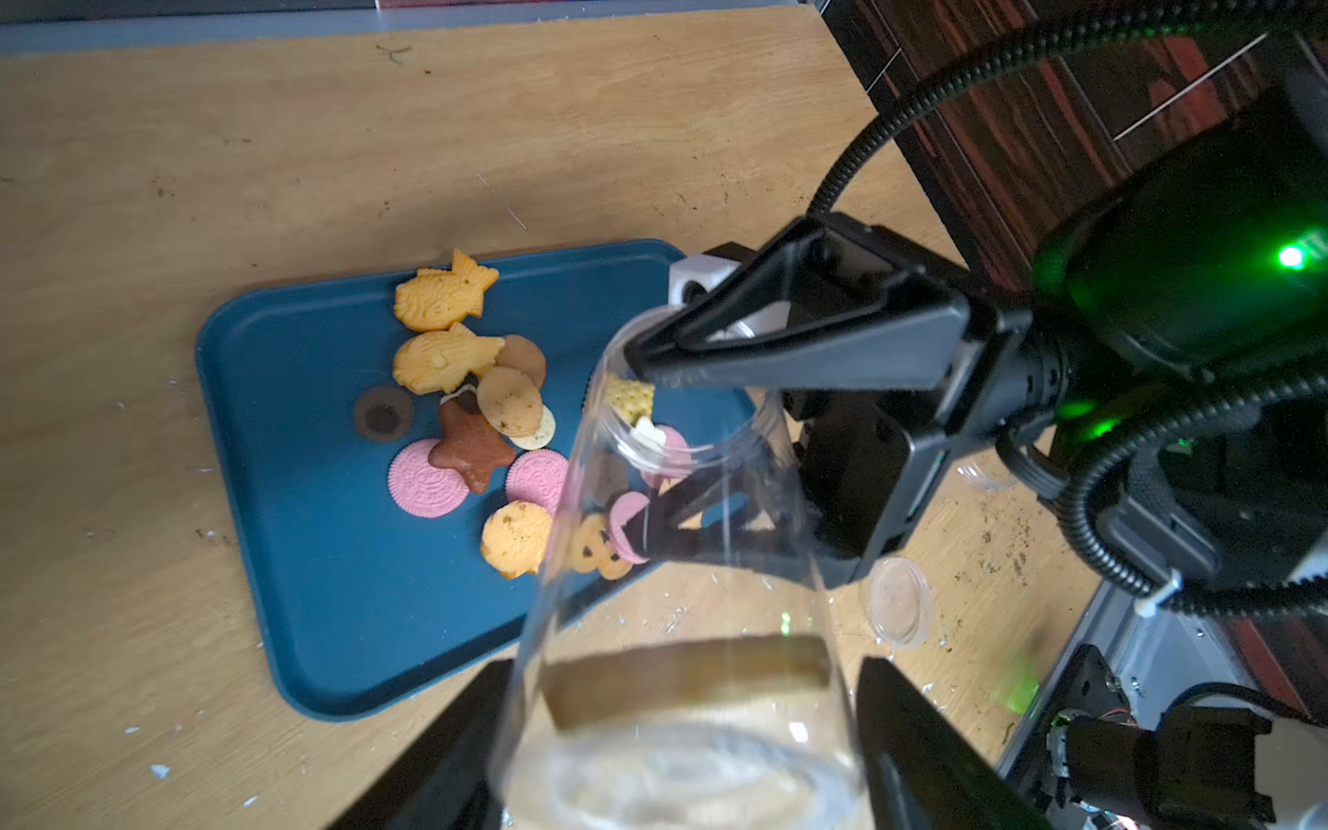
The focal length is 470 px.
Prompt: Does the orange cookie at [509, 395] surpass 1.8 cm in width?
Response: Yep

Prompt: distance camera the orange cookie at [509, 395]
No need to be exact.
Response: I'd estimate 29 cm.

